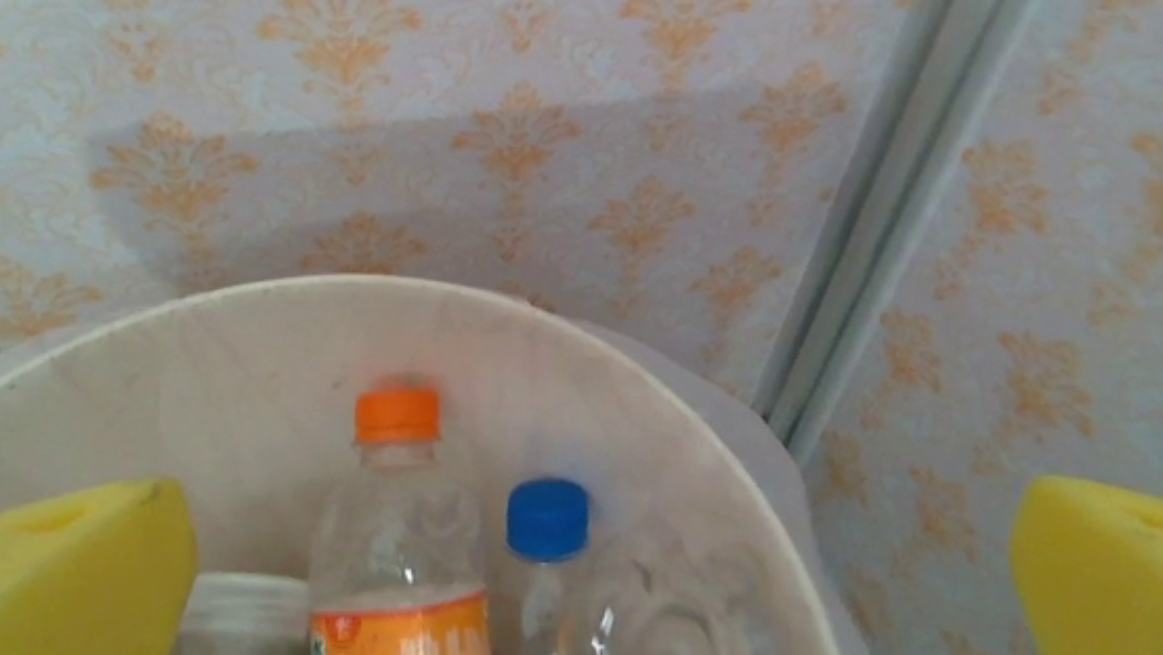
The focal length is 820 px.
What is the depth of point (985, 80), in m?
0.389
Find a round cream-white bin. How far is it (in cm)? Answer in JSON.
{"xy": [221, 391], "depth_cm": 28.4}
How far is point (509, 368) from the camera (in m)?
0.291
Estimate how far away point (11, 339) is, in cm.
35.4
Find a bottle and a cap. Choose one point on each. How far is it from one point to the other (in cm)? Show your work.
Bottle: pixel (397, 559), depth: about 27.1 cm
Cap: pixel (546, 509), depth: about 29.8 cm
Gap across the image: about 4.8 cm
Depth gap = 29.8 - 27.1 = 2.7 cm
Distance = sqrt(gap across the image^2 + depth gap^2) = sqrt(4.8^2 + 2.7^2) = 5.5 cm
